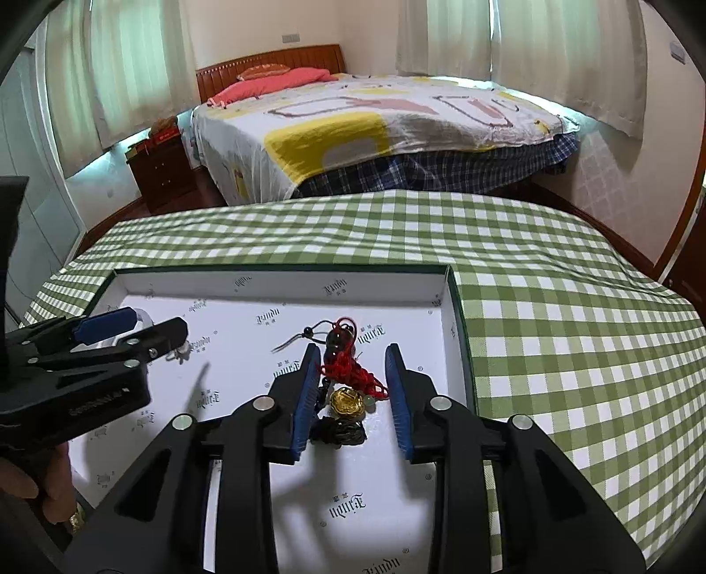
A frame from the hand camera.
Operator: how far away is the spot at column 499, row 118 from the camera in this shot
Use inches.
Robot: around 25.9 in
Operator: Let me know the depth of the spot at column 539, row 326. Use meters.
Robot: around 0.167 m
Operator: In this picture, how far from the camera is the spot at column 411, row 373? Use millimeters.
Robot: around 96 mm
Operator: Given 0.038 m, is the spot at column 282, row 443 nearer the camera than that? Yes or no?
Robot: no
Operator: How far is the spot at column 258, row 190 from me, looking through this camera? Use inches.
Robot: around 16.6 in
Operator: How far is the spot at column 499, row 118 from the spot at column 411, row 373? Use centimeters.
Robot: around 91.1 cm
